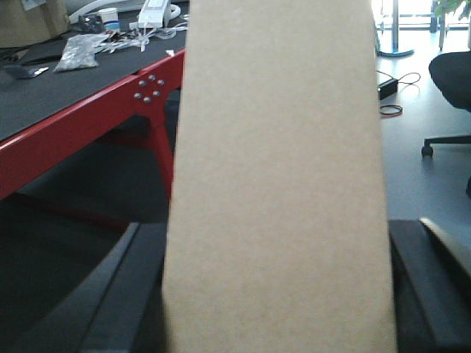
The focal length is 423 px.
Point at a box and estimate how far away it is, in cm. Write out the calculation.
Pixel: (279, 114)
Edge pixels: (176, 148), (381, 148)
Apparent size = 381 - 176 = 205 px
Actual size ≈ 4.4 cm
Depth = focal length × actual size / apparent size = 423 × 4.4 / 205 = 9.1 cm
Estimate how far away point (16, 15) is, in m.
1.559
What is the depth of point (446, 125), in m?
2.351
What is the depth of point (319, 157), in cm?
9.0
